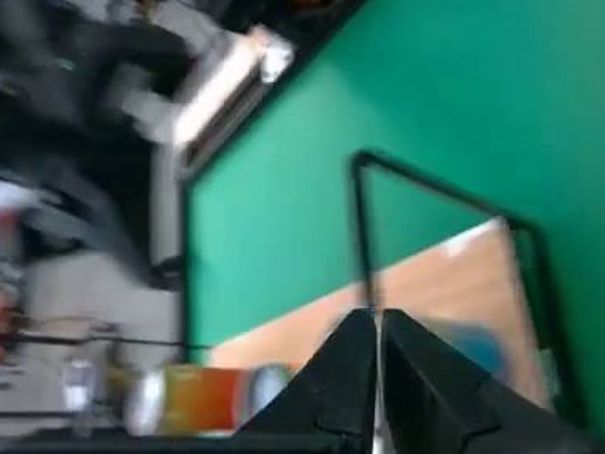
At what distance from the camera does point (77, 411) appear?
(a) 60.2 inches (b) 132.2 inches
(b)
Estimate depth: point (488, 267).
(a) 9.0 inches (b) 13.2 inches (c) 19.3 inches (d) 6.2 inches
(b)
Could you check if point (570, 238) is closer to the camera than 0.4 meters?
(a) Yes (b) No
(a)
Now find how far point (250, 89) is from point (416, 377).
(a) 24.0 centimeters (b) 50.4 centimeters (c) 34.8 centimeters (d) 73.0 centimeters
(d)
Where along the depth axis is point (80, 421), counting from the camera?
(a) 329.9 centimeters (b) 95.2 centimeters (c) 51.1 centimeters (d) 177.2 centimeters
(a)
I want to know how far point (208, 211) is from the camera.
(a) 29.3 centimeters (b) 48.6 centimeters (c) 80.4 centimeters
(c)
